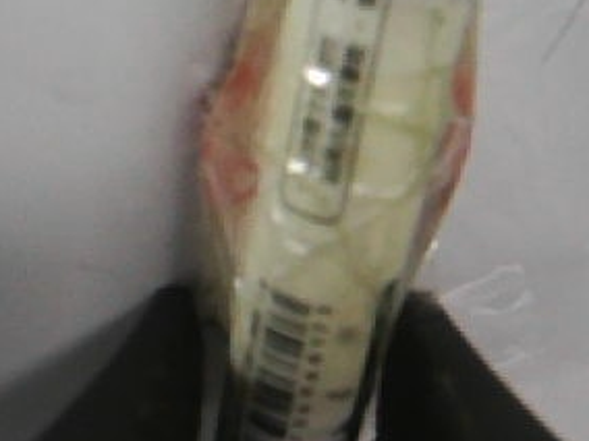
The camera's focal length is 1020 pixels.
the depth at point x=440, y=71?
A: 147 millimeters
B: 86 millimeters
B
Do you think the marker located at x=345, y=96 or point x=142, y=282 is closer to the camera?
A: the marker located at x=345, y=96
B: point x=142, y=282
A
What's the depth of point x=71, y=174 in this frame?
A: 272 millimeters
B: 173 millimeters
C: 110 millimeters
C
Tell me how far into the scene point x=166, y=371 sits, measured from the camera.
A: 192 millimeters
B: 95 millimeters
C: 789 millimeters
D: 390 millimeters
B
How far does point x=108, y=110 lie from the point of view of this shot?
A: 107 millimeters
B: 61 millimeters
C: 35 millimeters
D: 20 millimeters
A
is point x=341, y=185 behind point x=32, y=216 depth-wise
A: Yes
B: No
B
